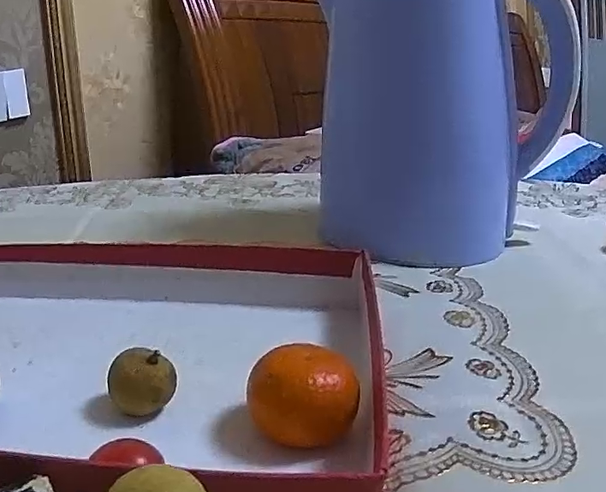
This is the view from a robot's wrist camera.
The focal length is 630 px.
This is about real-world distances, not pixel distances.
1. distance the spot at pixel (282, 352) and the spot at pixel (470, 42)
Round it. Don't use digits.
eleven inches
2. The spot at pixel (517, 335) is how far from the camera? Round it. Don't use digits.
fourteen inches
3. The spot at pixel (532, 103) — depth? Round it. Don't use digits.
ninety-seven inches
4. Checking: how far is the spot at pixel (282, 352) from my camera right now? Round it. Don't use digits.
ten inches
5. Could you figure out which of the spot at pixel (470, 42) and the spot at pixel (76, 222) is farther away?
the spot at pixel (76, 222)
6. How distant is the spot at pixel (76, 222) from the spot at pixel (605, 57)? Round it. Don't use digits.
one hundred thirty-seven inches
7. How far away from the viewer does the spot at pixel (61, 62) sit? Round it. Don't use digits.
forty-three inches
